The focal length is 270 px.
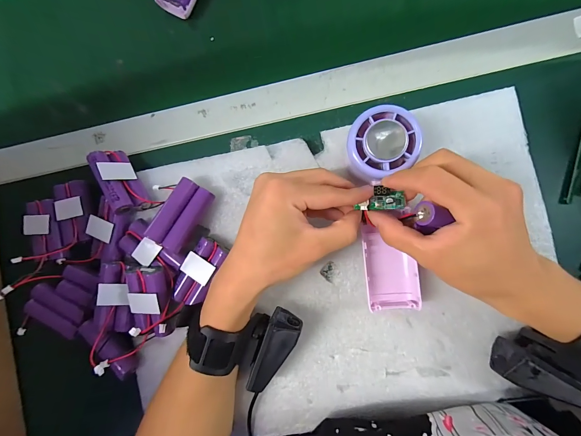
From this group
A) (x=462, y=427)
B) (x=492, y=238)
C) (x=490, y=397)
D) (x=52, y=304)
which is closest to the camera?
(x=492, y=238)

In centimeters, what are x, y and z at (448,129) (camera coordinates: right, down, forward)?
(14.8, -8.2, 25.6)

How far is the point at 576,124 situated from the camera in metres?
0.249

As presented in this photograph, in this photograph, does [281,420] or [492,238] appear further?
[281,420]

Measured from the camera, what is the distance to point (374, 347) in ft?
0.832

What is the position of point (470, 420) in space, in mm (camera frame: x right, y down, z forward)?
(137, 153, 208)

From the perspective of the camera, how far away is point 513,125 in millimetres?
247

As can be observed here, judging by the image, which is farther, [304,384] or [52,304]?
[52,304]

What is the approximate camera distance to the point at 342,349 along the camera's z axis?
10.14 inches

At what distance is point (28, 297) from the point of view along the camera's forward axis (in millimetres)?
292

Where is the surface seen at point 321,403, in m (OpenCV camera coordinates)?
(0.029, 0.172, 0.254)

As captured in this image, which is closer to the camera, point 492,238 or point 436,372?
point 492,238

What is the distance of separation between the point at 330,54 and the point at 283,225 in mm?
804

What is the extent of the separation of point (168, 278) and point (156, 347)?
79 millimetres

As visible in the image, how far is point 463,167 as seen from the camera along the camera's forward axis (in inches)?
7.18

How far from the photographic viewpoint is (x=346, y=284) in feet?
0.863

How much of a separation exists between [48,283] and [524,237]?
427 millimetres

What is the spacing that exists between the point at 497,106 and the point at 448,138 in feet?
0.160

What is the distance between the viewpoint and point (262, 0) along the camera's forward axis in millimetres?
731

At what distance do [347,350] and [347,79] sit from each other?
10.49 inches

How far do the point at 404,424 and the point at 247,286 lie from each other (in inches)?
6.54

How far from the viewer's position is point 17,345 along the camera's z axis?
305mm

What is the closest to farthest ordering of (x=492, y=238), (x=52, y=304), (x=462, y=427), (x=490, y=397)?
(x=492, y=238)
(x=462, y=427)
(x=490, y=397)
(x=52, y=304)
